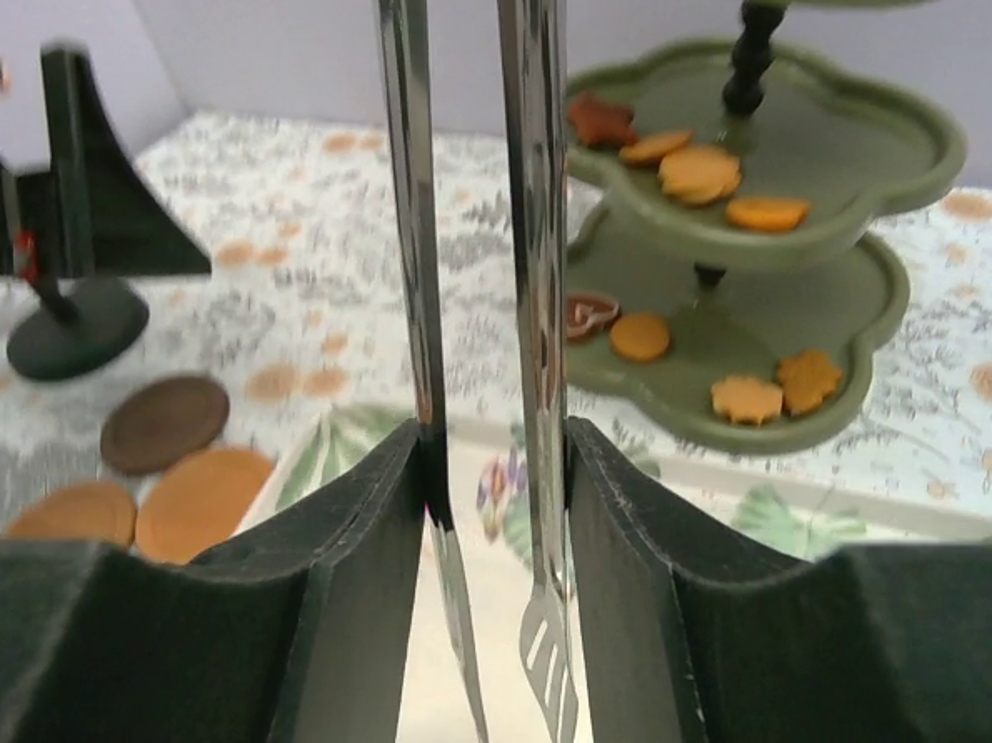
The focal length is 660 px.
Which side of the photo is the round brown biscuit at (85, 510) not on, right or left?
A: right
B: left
A
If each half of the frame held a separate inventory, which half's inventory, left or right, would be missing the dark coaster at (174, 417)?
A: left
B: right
B
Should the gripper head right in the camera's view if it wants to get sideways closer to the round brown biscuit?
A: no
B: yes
A
